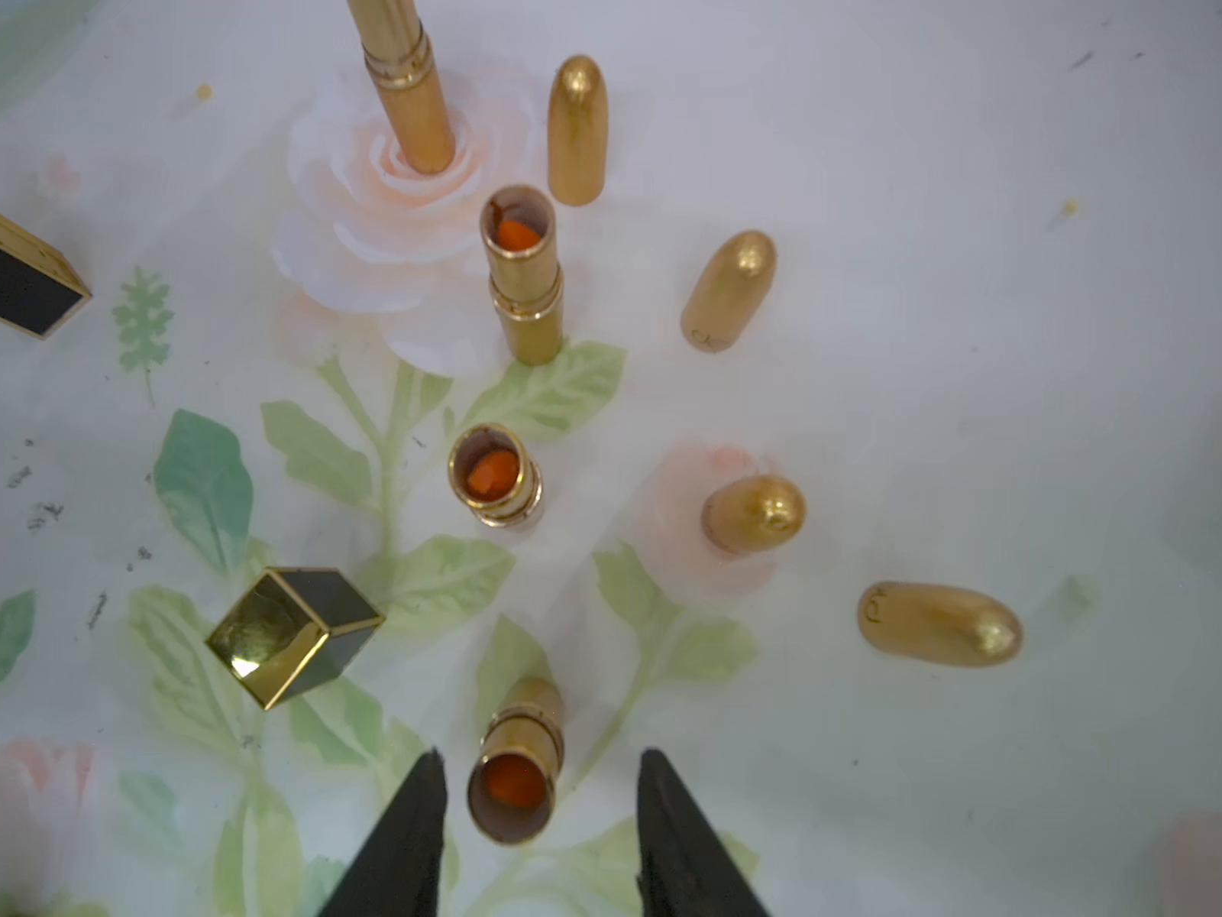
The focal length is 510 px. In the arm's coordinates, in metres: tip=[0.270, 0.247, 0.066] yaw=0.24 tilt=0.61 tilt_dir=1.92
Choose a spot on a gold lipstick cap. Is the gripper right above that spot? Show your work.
Gold lipstick cap: pixel (728, 294)
Going straight down, the gripper lands at: (543, 770)
Gap right in the image ≈ 0.047 m
Gap up in the image ≈ 0.103 m
Image right, in the arm's axes = (cos(yaw), sin(yaw)) = (cos(0.24), sin(0.24)) = (0.971, 0.238)
Image up, in the arm's axes = (-sin(yaw), cos(yaw)) = (-0.238, 0.971)
Move = gap right · image right + gap up · image up = 0.047 · (0.971, 0.238) + 0.103 · (-0.238, 0.971) = (0.021, 0.111) m
Target = tip + move = (0.270, 0.247) + (0.021, 0.111) = (0.291, 0.358) m
Distance to move = √(0.021² + 0.111²) = 0.113 m
Lined up (within 0.02 m)? 0.113 ≥ 0.02, so no
